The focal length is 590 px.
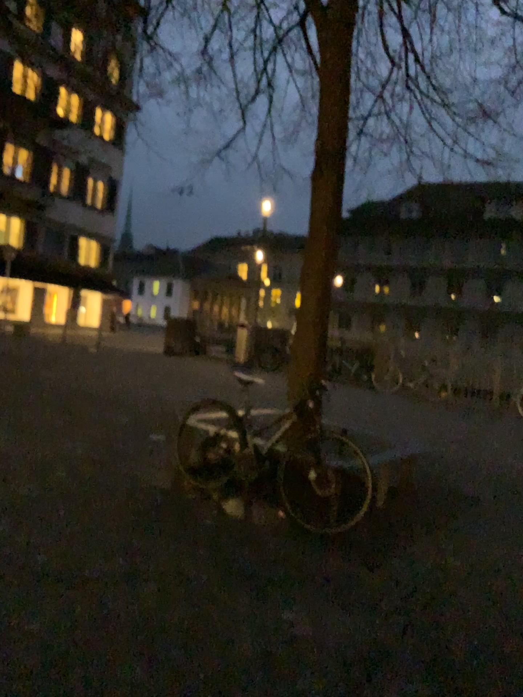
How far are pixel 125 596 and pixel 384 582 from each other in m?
1.41

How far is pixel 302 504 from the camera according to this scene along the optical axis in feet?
14.5

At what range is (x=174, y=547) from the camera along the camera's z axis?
129 inches

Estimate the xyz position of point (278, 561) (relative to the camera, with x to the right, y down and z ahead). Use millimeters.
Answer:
(98, 1246, 3320)

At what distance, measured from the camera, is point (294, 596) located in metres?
2.89

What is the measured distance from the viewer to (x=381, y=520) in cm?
433

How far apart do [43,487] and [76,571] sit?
48.6 inches

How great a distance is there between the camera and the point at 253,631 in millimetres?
2498

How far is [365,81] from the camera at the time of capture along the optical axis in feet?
12.6

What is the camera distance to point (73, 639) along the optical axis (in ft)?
7.43

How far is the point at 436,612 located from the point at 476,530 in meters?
1.61

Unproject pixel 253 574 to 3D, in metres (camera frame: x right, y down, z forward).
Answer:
(-0.04, 1.23, 3.08)

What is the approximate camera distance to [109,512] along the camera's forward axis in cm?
367

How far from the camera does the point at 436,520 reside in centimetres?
449

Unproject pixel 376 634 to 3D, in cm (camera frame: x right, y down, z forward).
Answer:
(52, 132, 263)
